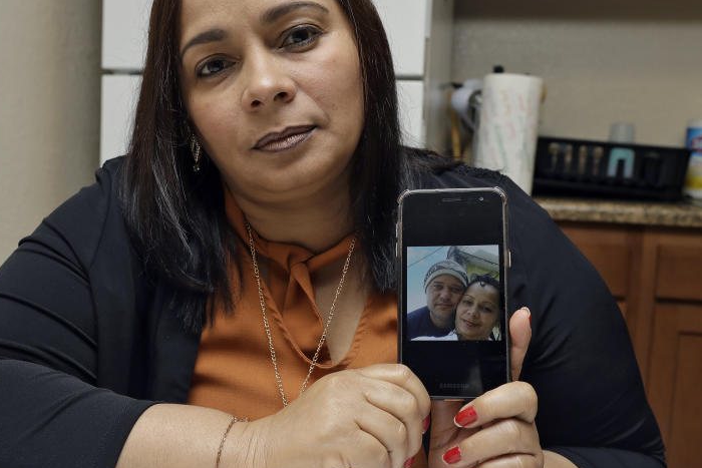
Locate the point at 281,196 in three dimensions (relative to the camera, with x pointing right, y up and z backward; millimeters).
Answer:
(-75, 40, -789)

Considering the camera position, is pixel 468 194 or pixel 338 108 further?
pixel 338 108

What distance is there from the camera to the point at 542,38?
8.02ft

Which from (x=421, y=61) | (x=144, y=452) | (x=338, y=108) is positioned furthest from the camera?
(x=421, y=61)

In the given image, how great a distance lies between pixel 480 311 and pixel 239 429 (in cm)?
21

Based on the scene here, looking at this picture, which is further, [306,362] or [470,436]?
[306,362]

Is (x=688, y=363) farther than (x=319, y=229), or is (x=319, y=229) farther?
(x=688, y=363)

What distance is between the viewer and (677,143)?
94.6 inches

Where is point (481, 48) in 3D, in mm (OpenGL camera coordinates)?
(430, 612, -2472)

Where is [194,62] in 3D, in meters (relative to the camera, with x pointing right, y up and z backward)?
(-0.17, 0.18, -0.79)

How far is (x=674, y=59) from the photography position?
239 cm

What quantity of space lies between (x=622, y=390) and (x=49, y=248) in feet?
1.98

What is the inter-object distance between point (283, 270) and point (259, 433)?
1.04 ft

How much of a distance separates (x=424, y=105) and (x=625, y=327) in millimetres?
934

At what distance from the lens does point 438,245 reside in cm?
58

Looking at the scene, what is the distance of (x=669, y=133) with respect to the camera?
2.40 m

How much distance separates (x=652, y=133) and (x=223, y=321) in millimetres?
1980

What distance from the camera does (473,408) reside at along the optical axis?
550mm

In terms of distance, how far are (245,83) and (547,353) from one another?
410 millimetres

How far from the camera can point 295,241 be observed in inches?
34.1

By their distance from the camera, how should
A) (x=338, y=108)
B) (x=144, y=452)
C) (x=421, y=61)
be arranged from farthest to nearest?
(x=421, y=61) → (x=338, y=108) → (x=144, y=452)

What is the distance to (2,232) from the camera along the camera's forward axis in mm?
1511

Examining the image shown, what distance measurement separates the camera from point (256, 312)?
2.70ft
